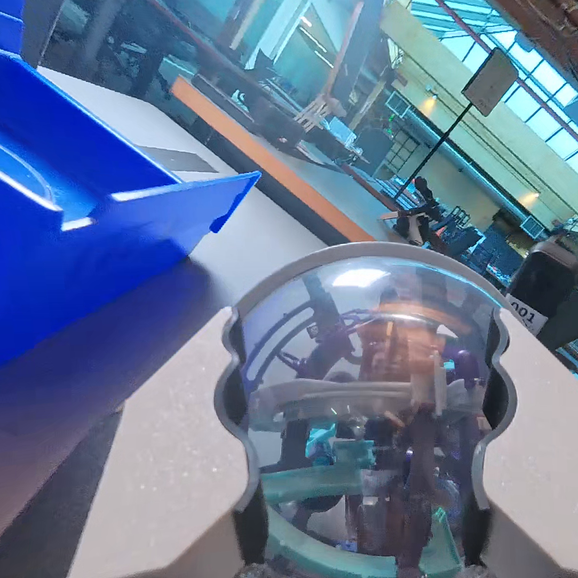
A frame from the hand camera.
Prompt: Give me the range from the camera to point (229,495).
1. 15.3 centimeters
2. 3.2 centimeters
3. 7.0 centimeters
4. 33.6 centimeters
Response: 3. 7.0 centimeters

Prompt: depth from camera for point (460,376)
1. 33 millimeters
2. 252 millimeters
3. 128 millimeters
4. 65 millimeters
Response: 3. 128 millimeters

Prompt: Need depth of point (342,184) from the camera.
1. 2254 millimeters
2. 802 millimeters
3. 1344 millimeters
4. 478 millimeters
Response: 3. 1344 millimeters

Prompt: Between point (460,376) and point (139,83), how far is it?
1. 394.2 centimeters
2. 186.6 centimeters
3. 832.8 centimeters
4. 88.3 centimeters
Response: 1. 394.2 centimeters

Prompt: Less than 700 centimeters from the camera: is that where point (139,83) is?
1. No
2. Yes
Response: 2. Yes

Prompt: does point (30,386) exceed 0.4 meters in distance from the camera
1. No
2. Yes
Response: 1. No

